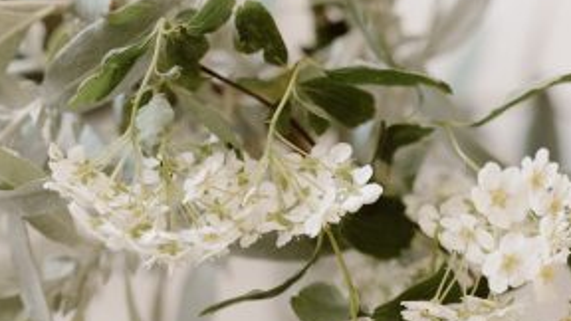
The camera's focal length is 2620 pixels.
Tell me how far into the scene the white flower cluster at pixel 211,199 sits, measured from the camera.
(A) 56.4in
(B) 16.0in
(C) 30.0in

B

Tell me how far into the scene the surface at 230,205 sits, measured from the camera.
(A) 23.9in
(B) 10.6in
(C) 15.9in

C

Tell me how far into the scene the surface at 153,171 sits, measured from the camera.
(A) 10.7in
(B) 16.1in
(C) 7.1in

B

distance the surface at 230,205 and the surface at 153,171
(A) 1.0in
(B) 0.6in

B

